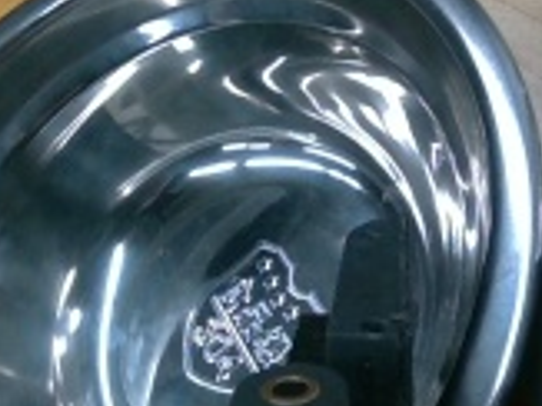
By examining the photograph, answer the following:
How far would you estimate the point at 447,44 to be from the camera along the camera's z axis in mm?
99

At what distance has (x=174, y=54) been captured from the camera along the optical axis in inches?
6.36

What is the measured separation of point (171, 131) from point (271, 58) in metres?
0.030

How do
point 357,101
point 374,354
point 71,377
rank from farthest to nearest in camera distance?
point 71,377 → point 357,101 → point 374,354

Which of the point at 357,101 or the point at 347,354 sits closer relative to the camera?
the point at 347,354

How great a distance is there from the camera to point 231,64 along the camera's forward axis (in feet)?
0.522

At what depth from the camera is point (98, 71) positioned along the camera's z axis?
0.535ft

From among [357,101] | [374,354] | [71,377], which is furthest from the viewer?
[71,377]

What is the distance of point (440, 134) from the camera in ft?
0.373

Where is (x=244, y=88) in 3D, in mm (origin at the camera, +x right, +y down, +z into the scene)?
(-5, -25, 161)

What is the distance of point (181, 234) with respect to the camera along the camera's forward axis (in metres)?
0.168

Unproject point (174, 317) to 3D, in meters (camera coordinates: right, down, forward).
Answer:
(-0.020, 0.025, 0.161)

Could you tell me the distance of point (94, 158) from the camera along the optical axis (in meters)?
0.170

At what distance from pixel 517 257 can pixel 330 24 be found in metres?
0.069

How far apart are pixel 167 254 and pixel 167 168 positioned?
0.019 metres

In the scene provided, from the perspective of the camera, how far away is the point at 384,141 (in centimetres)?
13.4

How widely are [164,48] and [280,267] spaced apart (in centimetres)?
5.3

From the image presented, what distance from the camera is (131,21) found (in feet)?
0.521

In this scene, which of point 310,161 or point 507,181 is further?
point 310,161

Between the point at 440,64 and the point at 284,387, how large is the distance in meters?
0.057

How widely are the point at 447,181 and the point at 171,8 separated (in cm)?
7.6

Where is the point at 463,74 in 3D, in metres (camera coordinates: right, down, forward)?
(0.026, -0.017, 0.096)

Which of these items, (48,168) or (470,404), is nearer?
(470,404)
